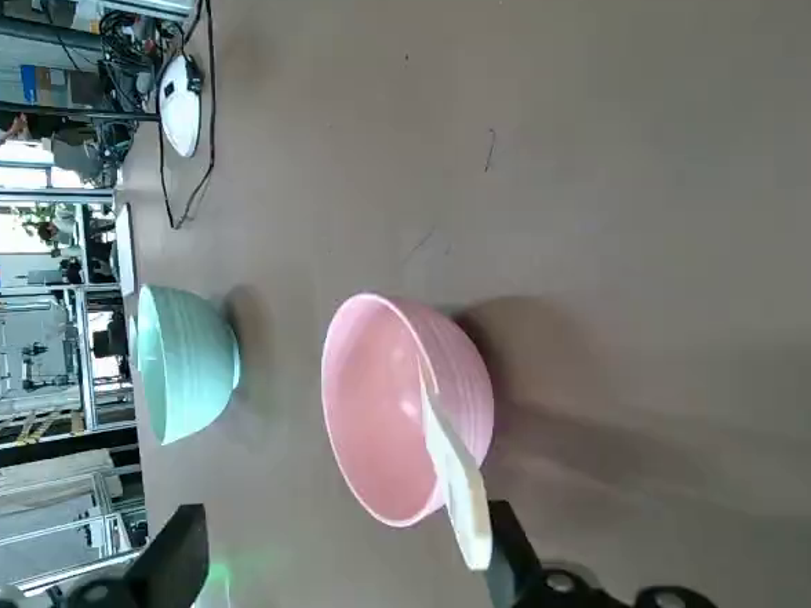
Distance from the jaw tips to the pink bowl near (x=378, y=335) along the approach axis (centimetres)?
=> 16.5
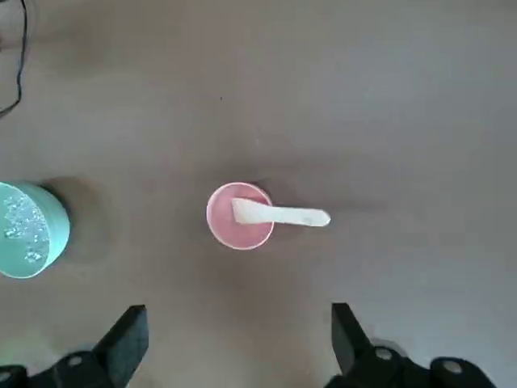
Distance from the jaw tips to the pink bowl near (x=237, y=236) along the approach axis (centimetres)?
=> 40.7
